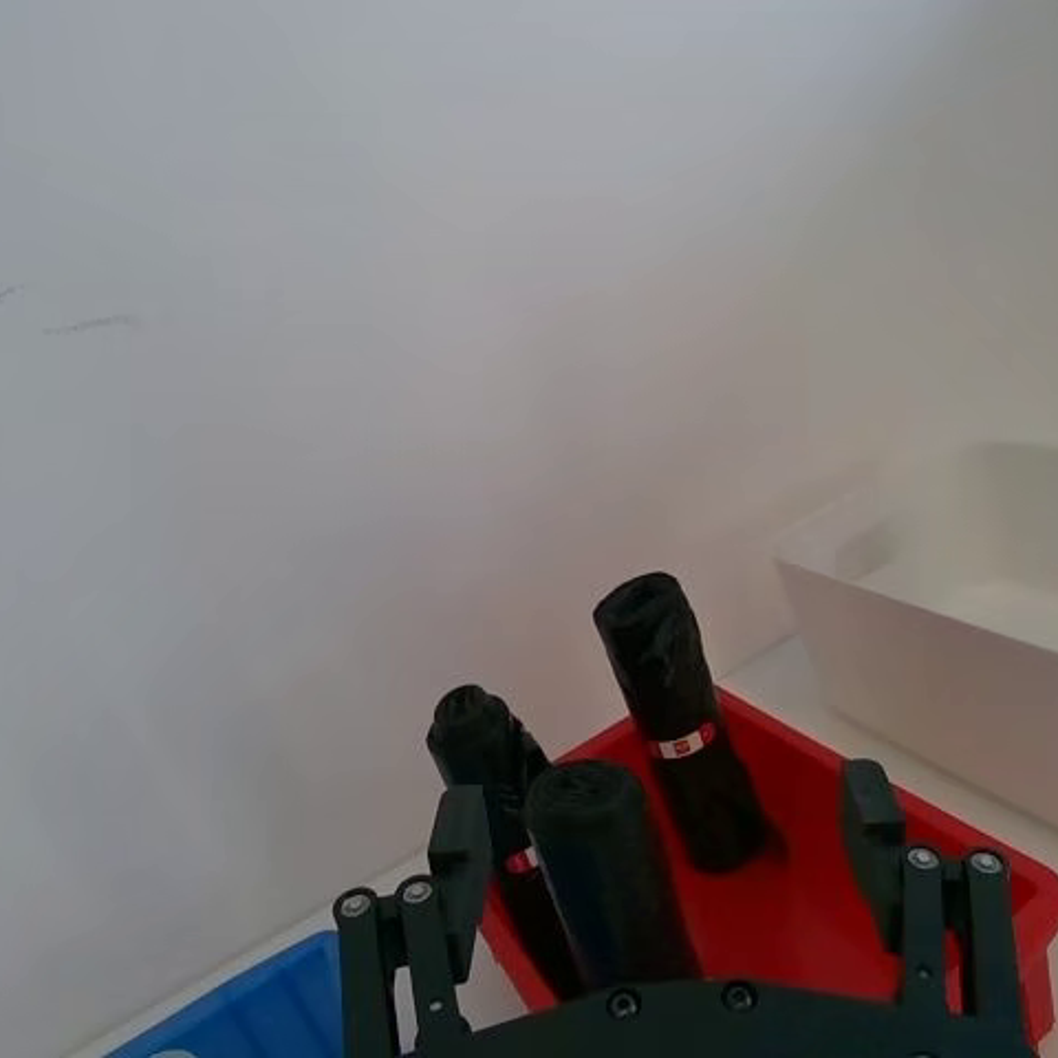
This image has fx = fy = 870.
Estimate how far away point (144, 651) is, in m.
0.440
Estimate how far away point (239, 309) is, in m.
0.438
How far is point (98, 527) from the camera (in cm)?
42.2
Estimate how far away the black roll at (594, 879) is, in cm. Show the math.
True size: about 3.9 cm
Edge pixels: (551, 893), (665, 858)
Size in pixels = sqrt((665 - 551)^2 + (893 - 858)^2) = 119 px
Depth = focal length * true size / size in pixels = 870 * 3.9 / 119 = 28.5 cm
